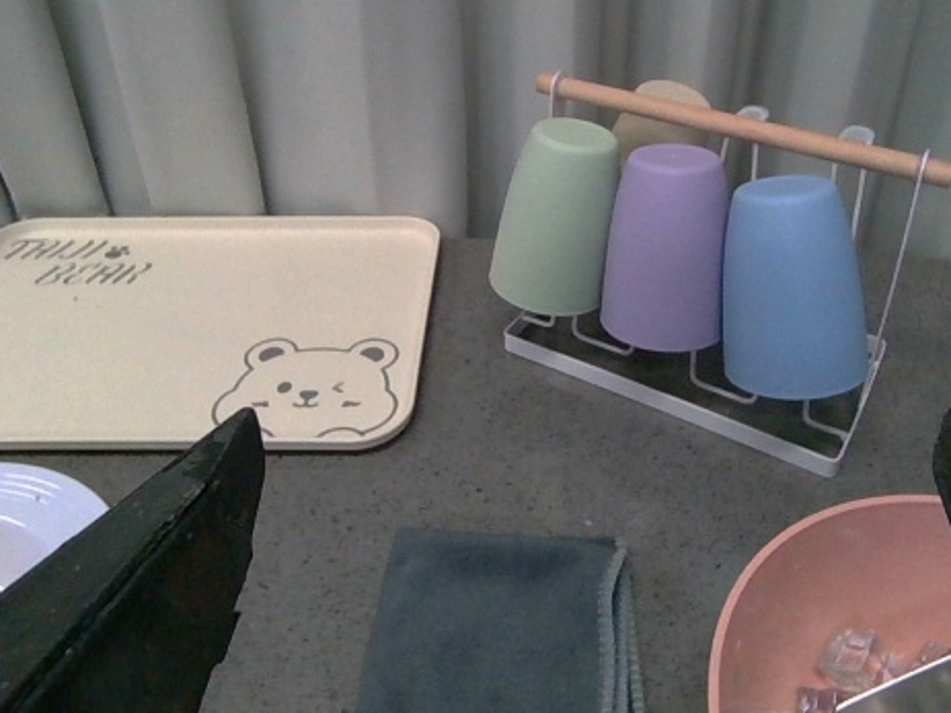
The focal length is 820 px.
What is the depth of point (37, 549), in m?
0.41
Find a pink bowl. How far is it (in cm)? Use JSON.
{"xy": [869, 564], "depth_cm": 33.3}
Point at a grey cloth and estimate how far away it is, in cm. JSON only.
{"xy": [504, 631], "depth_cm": 37.5}
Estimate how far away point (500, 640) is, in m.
0.37
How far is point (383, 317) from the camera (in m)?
0.60
